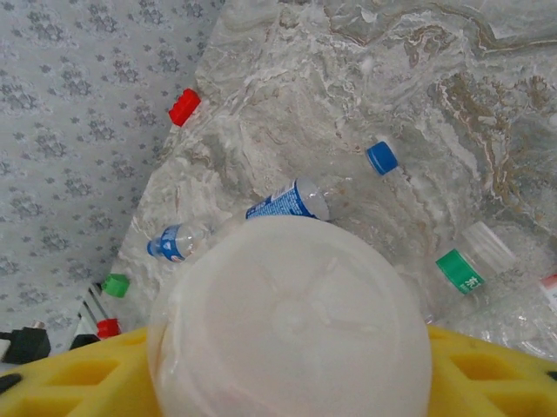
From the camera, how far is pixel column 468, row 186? Depth: 312 mm.
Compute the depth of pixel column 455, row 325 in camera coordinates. Pixel column 455, row 325 sits about 294 mm away.
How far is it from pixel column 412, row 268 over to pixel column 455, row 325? My estimate is 60 mm.
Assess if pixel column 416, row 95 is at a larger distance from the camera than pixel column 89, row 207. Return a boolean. false
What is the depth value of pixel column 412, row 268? It's about 327 mm away.
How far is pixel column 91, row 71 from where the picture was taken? It's roughly 577 mm from the lens.
